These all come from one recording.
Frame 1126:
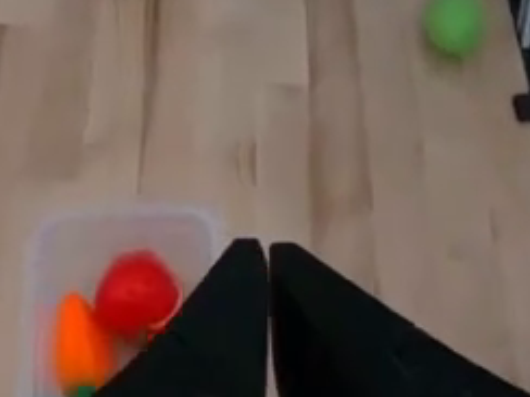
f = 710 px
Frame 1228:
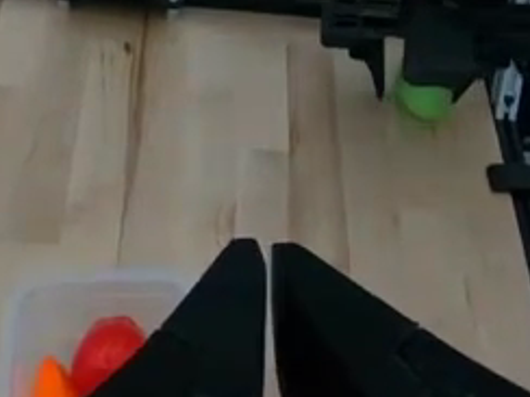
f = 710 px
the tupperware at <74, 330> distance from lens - 20 inches
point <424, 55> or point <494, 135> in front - Point <424, 55>
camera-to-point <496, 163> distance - 25 inches
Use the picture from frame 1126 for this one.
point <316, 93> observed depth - 24 inches
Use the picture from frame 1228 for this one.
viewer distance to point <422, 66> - 22 inches
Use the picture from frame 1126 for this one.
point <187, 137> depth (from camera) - 22 inches
